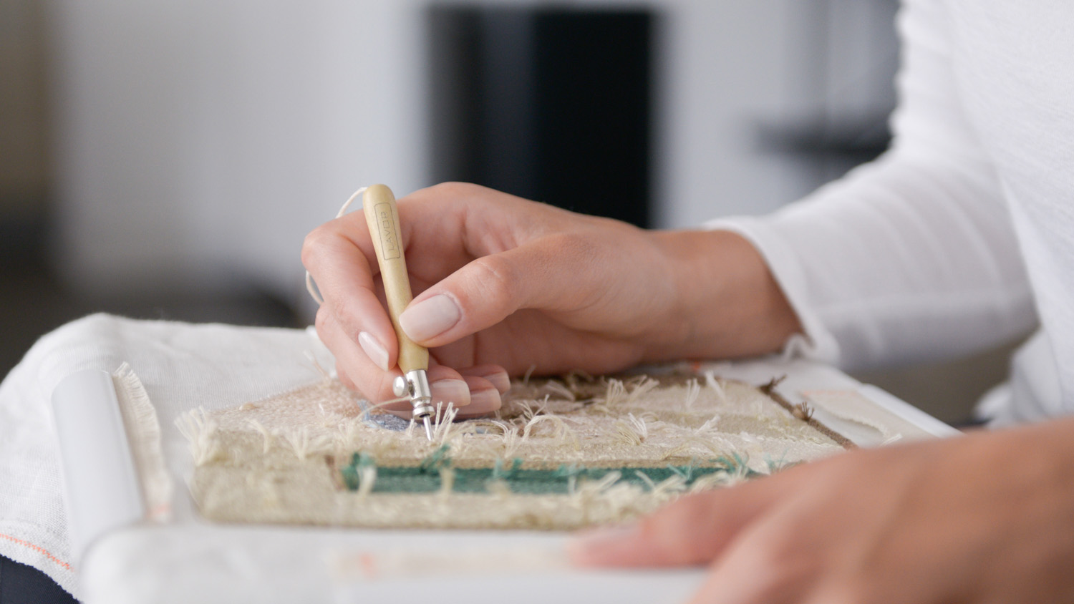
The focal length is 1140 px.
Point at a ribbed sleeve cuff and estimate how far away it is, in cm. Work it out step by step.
Position in the image: (788, 285)
Edge pixels: (744, 216), (831, 363)
Span in the image = √((831 − 744)² + (363 − 216)²) = 171 px
True span ≈ 7.4 cm
Depth = focal length × true span / span in the image = 1140 × 7.4 / 171 = 49.3 cm
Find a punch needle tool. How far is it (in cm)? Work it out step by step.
Position in the image: (399, 298)
Edge pixels: (375, 184), (431, 440)
Span in the image = √((431 − 375)² + (440 − 184)²) = 262 px
True span ≈ 9.1 cm
Depth = focal length × true span / span in the image = 1140 × 9.1 / 262 = 39.6 cm
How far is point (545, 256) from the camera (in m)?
0.399
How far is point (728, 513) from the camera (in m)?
0.263
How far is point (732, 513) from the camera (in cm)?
26.3
